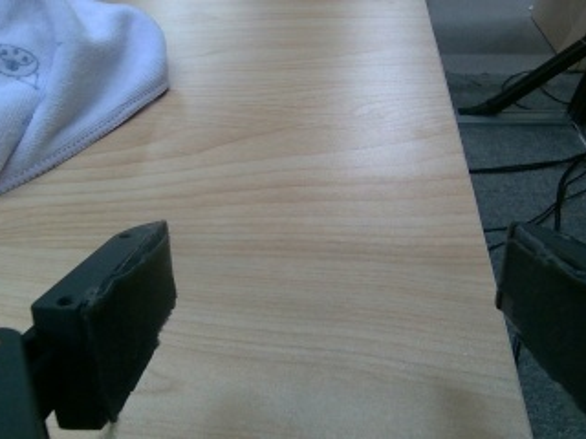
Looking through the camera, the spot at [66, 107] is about 21 cm away.
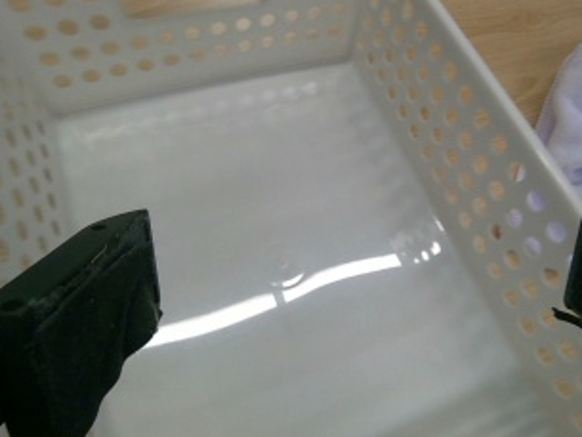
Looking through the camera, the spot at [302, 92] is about 27 cm away.
